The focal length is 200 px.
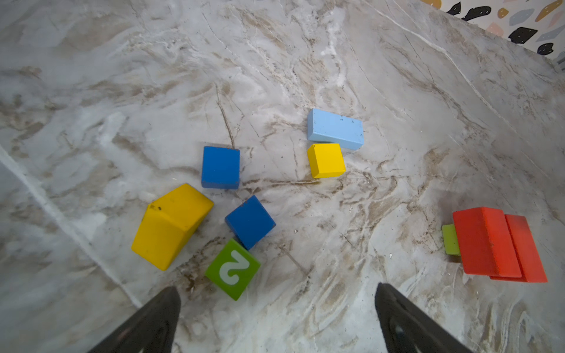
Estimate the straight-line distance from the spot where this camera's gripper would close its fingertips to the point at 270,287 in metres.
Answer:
0.07

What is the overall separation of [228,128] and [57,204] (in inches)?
5.32

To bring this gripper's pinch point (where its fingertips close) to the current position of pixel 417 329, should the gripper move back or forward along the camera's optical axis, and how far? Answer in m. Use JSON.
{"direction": "back", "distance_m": 0.028}

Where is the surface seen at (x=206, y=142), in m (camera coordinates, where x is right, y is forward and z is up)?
(-0.067, 0.183, 0.037)

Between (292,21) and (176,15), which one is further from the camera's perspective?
(292,21)

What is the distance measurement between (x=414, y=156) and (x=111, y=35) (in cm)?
35.1

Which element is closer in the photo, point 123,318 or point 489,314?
point 123,318

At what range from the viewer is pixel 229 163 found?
167 millimetres

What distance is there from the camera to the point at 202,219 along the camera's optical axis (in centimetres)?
15.8

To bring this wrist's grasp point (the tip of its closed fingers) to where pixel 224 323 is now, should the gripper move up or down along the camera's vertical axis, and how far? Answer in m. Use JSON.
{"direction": "down", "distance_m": 0.044}

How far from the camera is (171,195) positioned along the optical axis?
0.481 ft

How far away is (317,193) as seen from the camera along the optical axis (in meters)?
0.20

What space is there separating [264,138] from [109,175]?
13.1cm

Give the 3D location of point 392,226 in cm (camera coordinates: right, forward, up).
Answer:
(12.2, 21.4, -4.1)

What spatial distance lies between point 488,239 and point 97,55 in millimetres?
391

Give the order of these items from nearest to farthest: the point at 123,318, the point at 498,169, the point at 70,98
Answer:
the point at 123,318 → the point at 70,98 → the point at 498,169

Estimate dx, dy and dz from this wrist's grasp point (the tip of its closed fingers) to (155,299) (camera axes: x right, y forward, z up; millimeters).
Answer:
(-51, -10, 6)

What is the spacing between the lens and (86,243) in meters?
0.14

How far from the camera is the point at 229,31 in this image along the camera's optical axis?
0.745ft

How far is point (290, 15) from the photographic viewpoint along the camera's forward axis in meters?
0.27

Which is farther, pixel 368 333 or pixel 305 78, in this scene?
pixel 305 78

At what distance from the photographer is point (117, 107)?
0.17 meters

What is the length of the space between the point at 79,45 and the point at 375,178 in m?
0.31

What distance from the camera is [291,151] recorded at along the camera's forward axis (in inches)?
8.11

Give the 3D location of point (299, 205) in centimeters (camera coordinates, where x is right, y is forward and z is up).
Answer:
(1.9, 19.1, -1.8)

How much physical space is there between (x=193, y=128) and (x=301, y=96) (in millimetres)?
124

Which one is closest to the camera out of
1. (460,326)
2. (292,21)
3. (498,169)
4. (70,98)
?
(70,98)
